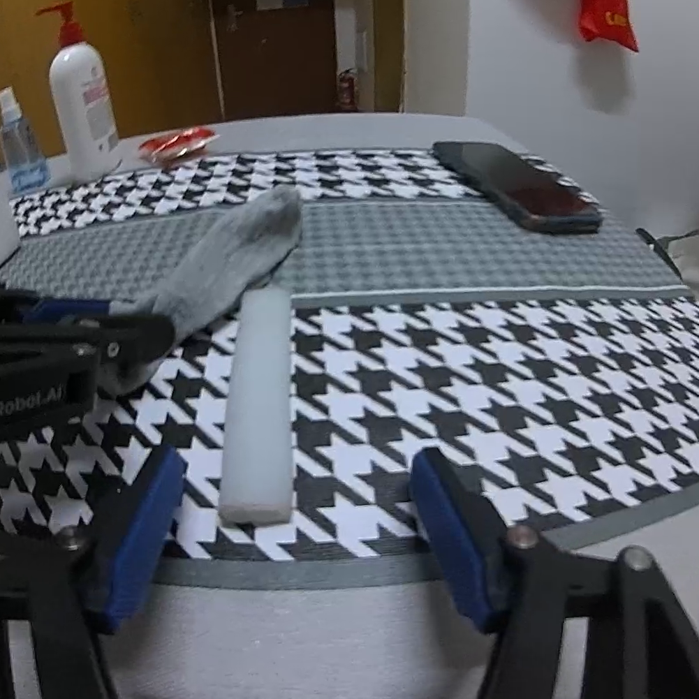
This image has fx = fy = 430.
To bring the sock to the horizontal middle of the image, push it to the right.
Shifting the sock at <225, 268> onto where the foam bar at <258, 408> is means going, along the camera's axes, 2 cm right, 6 cm down and 6 cm back.
